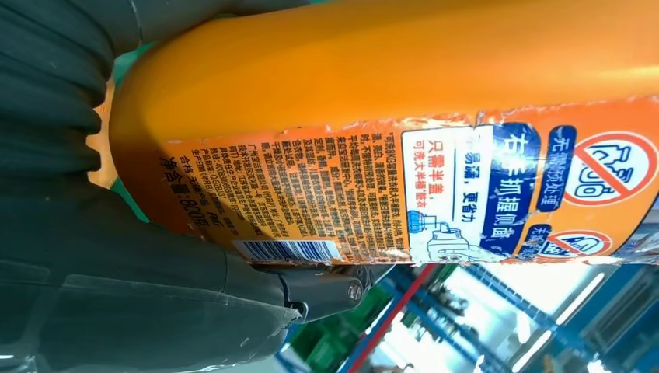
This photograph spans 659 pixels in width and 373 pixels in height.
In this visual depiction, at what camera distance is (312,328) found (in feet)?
9.213

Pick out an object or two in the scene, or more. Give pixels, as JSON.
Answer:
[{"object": "barcode", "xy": [292, 250]}]
